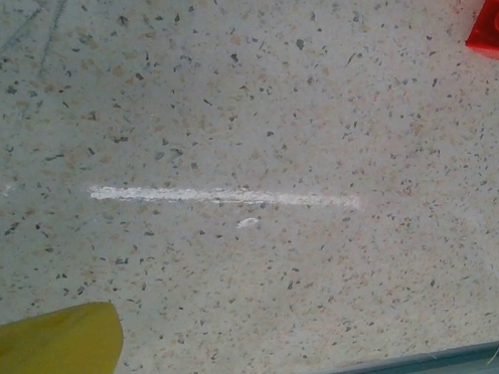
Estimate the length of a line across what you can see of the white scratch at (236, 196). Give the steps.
Real size ≈ 12.6 cm
Endpoints: (89, 191), (360, 201)
Size in the image = √((360 − 89)² + (201 − 191)²) = 271 px
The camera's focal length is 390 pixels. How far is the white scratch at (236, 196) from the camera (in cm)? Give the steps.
Depth = focal length × real size ÷ size in the image = 390 × 12.6 ÷ 271 = 18.1 cm
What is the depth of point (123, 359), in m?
0.20
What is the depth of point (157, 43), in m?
0.14
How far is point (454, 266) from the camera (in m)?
0.26
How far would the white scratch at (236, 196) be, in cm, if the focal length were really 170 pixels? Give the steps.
Depth = focal length × real size ÷ size in the image = 170 × 12.6 ÷ 271 = 7.9 cm
